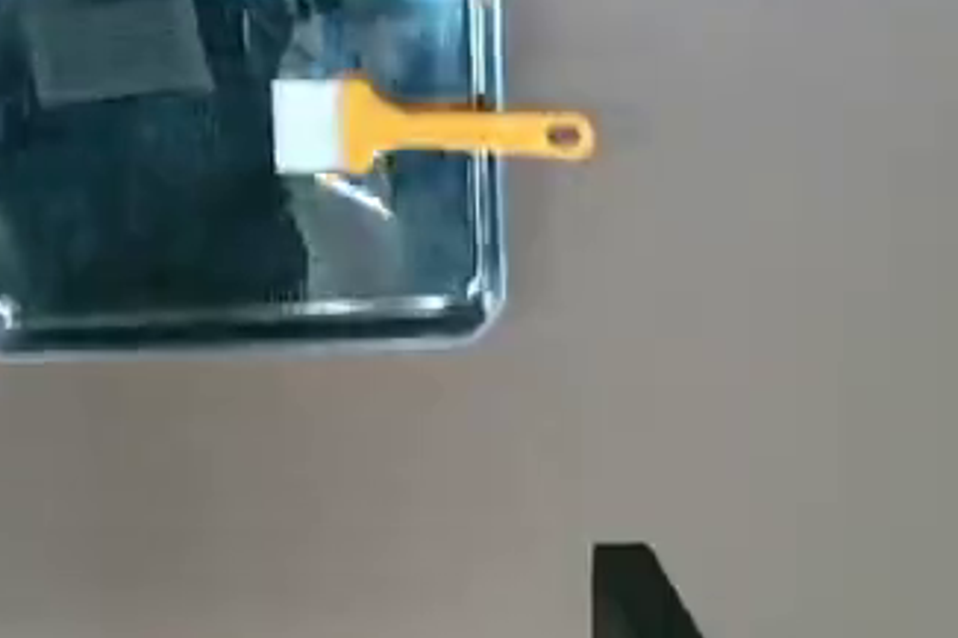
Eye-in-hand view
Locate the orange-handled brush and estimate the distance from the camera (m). 430,127, 0.52 metres
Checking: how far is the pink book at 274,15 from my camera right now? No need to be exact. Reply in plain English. I don't see the pink book anywhere in the frame.
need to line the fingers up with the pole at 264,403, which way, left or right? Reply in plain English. I can't find the pole in this picture.
